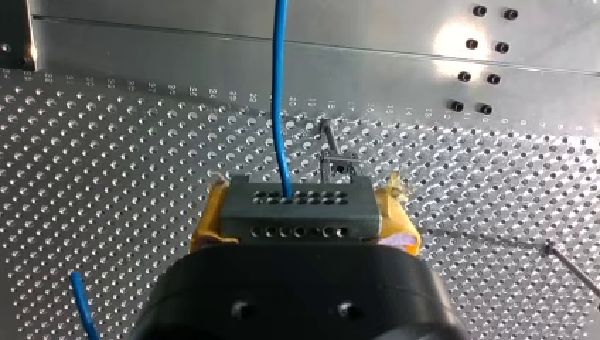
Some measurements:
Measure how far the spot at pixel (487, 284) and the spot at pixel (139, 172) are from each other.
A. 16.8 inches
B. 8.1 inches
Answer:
A.
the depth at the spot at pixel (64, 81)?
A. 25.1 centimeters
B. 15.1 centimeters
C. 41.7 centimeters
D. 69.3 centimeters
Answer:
C.
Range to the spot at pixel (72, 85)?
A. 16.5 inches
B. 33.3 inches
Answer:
A.
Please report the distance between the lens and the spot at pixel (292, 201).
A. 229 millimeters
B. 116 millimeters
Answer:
B.
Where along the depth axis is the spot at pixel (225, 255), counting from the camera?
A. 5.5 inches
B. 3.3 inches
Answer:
B.
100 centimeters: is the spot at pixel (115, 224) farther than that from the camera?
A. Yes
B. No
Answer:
B.
